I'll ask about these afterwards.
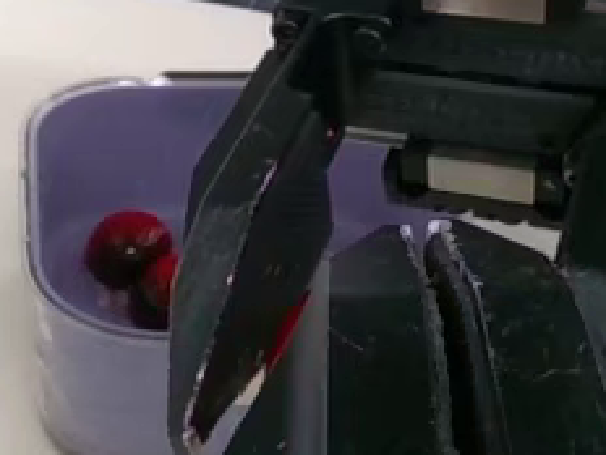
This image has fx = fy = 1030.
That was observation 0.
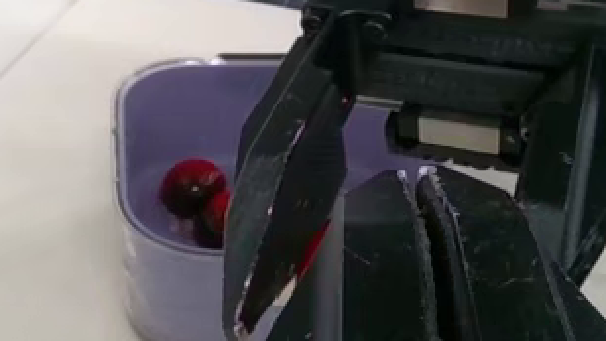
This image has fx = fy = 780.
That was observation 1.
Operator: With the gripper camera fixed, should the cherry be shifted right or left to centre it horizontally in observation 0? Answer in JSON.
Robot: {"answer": "right"}
